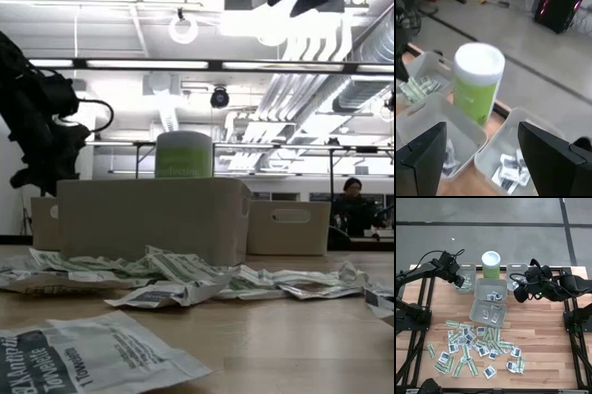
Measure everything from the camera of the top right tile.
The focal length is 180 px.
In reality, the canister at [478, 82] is 100 mm wide.
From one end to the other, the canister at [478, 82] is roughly 167 mm.
